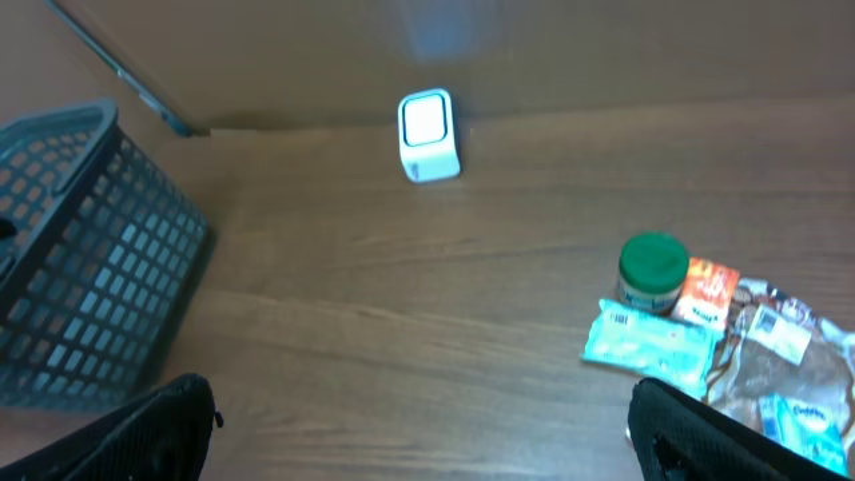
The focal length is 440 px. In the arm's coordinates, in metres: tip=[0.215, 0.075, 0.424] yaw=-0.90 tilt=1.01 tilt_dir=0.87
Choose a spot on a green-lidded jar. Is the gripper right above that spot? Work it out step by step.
Green-lidded jar: pixel (655, 254)
Where the gripper would land: below the image
Error right in the image ≈ 0.142 m
Error up in the image ≈ 0.206 m
Image right, in the arm's axes = (cos(yaw), sin(yaw)) = (cos(-0.90), sin(-0.90)) = (0.622, -0.783)
Image up, in the arm's axes = (-sin(yaw), cos(yaw)) = (0.783, 0.622)
Move = error right · image right + error up · image up = 0.142 · (0.622, -0.783) + 0.206 · (0.783, 0.622) = (0.250, 0.017) m
Goal = tip + move = (0.215, 0.075) + (0.250, 0.017) = (0.465, 0.092) m
Length of the move = √(0.250² + 0.017²) = 0.251 m
Lined up (within 0.02 m)? 0.251 ≥ 0.02, so no
